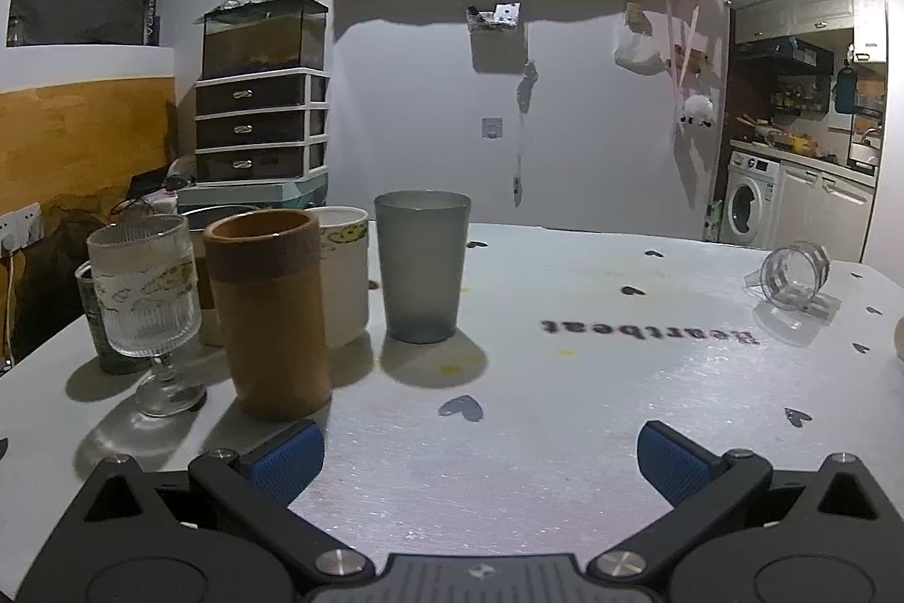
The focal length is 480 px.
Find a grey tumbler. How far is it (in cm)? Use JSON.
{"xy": [422, 266], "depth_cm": 34.8}
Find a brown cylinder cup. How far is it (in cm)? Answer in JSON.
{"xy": [270, 314], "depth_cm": 24.2}
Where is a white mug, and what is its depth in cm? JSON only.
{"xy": [345, 282], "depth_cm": 33.5}
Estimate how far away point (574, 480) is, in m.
0.242
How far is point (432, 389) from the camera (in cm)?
31.7
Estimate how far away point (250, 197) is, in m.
0.996
